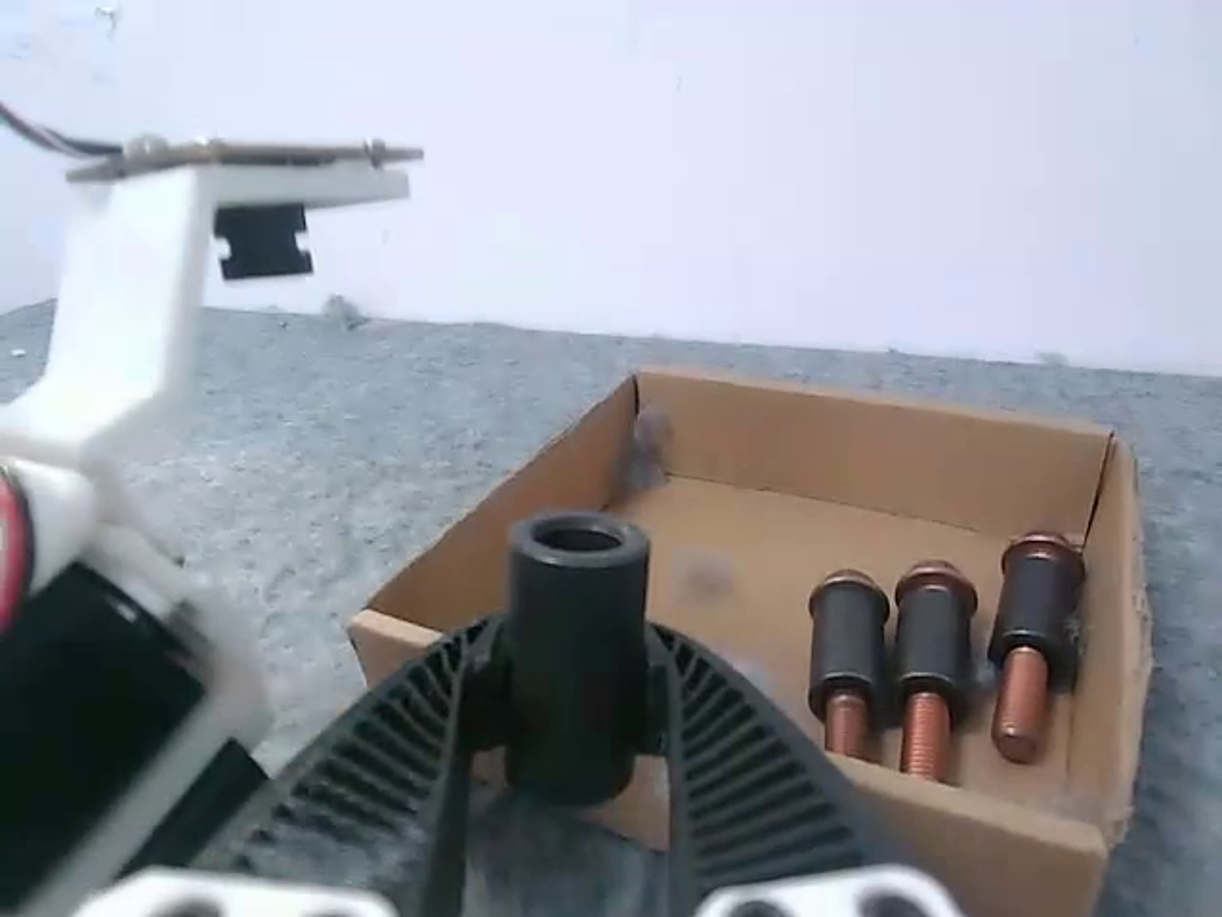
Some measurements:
Hey, how wide's the sleeve at (575, 648)? I need it in cm.
Probably around 1.8 cm.

The sleeve at (575, 648) is how far from the camera? I need it in cm.
That's 10.8 cm.

What's the overall length of the sleeve at (575, 648)? I need it in cm.
I'd put the sleeve at (575, 648) at 3.9 cm.

